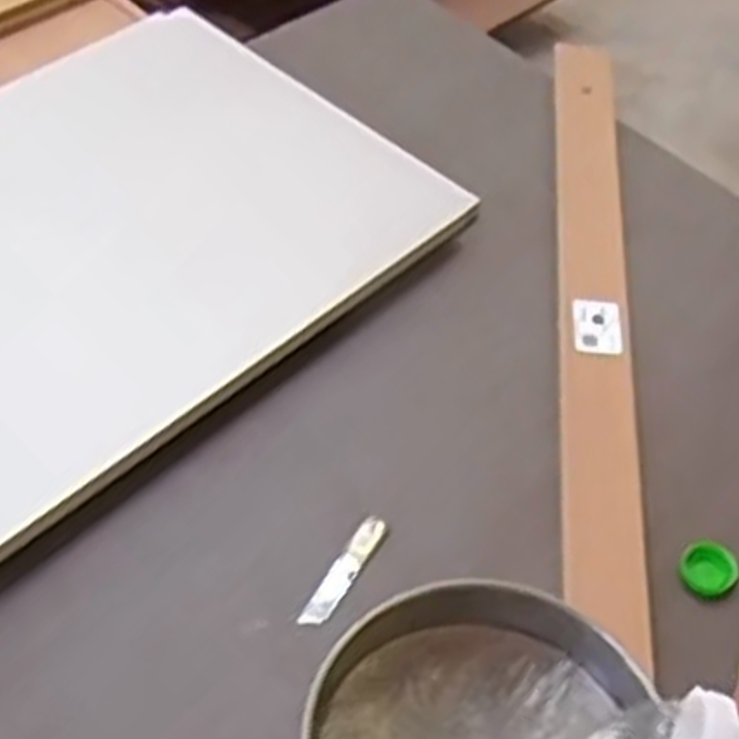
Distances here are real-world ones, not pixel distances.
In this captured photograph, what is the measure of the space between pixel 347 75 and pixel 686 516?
573 mm

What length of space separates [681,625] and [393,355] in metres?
0.324

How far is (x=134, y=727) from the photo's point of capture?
768 millimetres

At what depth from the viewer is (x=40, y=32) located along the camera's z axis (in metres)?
1.695

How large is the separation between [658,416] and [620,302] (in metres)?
0.118

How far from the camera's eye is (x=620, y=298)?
3.324 feet

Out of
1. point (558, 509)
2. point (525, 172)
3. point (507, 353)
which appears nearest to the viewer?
point (558, 509)

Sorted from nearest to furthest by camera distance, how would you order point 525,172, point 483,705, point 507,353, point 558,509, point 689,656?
point 483,705 < point 689,656 < point 558,509 < point 507,353 < point 525,172

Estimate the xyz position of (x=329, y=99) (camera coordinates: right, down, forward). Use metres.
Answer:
(-0.039, -0.267, 1.185)

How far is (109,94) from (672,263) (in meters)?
0.565

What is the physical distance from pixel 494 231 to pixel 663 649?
0.428 metres

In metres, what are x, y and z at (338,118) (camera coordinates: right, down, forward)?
(-0.030, -0.244, 1.162)

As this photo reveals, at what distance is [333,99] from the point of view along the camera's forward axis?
46.70 inches

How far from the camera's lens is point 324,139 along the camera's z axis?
1.155m

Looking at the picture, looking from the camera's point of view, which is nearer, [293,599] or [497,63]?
[293,599]

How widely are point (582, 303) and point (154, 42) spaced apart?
0.511 meters

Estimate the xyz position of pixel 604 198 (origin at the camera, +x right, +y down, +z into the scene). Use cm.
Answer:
(21.5, -15.7, 108.6)

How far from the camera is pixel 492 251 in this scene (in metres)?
1.069

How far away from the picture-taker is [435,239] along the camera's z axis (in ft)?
3.538

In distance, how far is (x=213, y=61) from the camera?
118.7 centimetres

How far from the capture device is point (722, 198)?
3.682 feet

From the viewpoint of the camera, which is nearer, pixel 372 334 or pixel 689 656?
pixel 689 656

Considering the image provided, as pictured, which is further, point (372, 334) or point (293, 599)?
point (372, 334)
